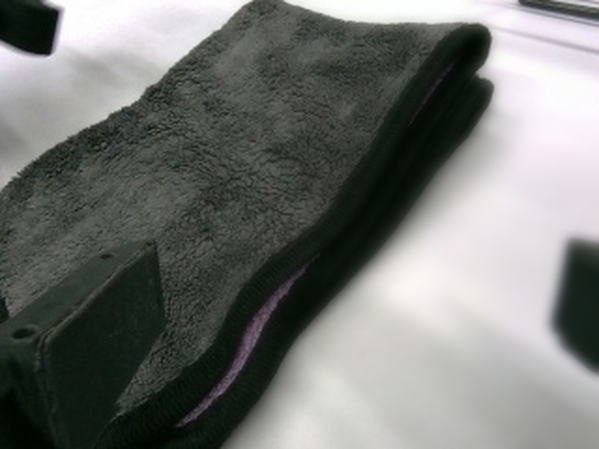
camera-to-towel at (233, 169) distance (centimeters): 16.0
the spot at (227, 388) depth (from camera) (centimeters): 11.7
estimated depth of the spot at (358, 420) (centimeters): 11.5
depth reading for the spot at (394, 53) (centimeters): 16.5
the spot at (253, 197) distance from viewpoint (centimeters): 14.8
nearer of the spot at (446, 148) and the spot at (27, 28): spot at (446, 148)
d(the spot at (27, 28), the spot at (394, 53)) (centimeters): 15.5
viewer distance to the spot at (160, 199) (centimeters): 15.9
